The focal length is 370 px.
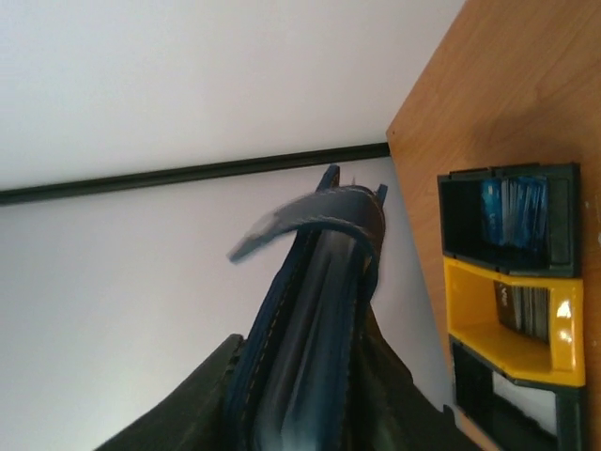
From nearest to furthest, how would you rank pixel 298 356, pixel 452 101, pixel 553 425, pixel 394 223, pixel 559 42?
pixel 298 356
pixel 559 42
pixel 553 425
pixel 452 101
pixel 394 223

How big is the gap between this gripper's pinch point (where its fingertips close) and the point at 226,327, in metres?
0.74

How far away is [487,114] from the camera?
528mm

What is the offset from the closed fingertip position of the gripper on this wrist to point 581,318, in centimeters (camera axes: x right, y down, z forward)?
(30.2, 6.9, 29.6)

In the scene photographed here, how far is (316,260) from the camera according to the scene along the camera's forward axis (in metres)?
0.09

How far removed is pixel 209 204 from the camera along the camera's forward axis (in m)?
0.86

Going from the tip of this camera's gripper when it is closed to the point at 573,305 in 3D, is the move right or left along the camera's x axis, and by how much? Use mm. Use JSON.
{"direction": "right", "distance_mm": 290}

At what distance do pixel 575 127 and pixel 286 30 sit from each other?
1.271 ft

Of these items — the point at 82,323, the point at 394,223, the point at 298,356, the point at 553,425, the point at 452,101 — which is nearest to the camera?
the point at 298,356

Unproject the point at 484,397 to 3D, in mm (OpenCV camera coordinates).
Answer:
(286, 270, 565)

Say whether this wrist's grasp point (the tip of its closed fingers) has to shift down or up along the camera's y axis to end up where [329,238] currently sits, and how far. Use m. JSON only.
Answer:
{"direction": "up", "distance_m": 0.029}

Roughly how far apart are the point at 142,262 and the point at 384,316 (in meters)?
0.55

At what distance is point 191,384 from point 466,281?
551mm

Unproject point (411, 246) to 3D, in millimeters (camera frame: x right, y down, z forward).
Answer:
(269, 55, 885)

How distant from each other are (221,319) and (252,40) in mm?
551

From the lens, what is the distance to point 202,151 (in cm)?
81.2

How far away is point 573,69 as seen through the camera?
38.7 cm

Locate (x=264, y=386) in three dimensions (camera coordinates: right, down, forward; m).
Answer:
(-0.007, 0.032, 0.073)

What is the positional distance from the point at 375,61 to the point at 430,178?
241 millimetres

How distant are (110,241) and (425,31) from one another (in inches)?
29.54

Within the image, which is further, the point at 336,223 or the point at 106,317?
the point at 106,317

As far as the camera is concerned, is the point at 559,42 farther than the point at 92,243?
No

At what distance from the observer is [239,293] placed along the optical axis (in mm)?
814

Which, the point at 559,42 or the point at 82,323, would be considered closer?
the point at 559,42

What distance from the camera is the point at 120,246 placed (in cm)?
81.3

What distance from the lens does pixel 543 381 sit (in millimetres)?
410

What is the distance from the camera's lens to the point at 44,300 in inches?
30.13
